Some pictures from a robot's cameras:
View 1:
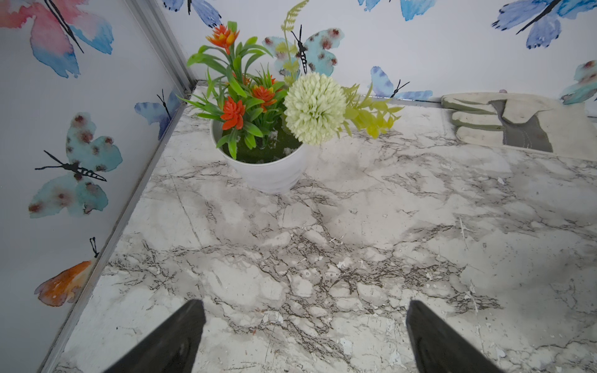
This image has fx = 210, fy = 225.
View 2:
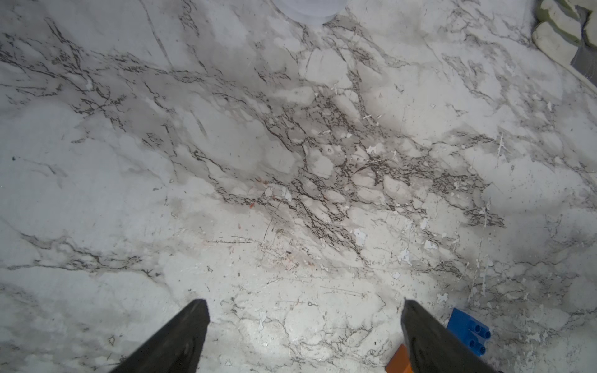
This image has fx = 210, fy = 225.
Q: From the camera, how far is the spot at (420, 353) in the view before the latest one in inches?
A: 3.2 in
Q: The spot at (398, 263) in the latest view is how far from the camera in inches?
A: 9.1 in
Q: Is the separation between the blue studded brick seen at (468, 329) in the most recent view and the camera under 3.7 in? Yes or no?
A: no
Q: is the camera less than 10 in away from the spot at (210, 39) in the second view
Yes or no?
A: yes
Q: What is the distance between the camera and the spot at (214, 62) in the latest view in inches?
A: 7.7 in
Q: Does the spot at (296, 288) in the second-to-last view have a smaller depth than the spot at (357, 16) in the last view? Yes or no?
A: no
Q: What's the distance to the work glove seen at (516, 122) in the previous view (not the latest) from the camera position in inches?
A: 15.0 in
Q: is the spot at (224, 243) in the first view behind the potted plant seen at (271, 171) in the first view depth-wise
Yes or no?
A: yes
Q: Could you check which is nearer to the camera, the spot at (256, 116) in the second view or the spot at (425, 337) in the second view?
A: the spot at (425, 337) in the second view
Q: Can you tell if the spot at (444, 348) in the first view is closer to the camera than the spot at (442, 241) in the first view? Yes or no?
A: yes
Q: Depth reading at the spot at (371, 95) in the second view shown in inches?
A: 9.2 in
